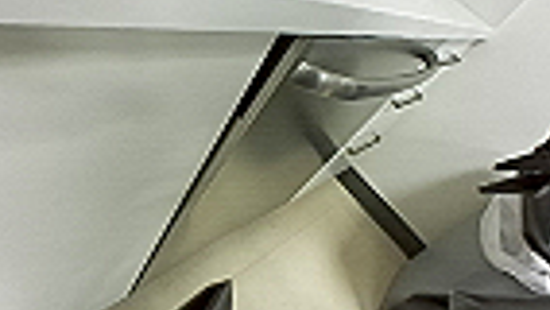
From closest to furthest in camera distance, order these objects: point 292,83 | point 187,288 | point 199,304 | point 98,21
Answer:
point 199,304 → point 98,21 → point 292,83 → point 187,288

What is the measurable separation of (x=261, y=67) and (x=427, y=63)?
562mm

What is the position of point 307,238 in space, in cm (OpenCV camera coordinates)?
(12.8, 32.4, 137.2)

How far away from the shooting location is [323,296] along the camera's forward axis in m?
1.223

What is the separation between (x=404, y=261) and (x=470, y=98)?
75.9 centimetres

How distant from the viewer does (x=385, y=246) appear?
1.578 m

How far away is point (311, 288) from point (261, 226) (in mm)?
276

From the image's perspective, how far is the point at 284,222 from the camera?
4.476 feet

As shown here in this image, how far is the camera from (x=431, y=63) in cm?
80.6

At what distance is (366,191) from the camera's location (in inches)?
64.02

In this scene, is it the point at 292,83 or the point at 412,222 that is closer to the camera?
the point at 292,83

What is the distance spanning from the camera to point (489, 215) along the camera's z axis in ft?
3.427

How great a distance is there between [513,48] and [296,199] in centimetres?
96.0

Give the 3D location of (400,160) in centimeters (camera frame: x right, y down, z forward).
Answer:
(54.3, 2.5, 150.6)

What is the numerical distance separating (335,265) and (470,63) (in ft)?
2.944

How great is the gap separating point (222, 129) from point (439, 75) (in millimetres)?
1122

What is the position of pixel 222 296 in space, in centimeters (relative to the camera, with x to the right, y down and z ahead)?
(-1.6, 4.3, 10.9)

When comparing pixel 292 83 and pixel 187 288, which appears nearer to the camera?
pixel 292 83

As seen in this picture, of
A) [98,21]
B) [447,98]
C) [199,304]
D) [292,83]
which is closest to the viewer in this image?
[199,304]

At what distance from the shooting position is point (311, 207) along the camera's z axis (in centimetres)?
150.6

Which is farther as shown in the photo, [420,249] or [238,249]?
[420,249]

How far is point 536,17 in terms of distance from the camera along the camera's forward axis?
1.108 m

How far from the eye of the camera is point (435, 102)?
135.7 cm
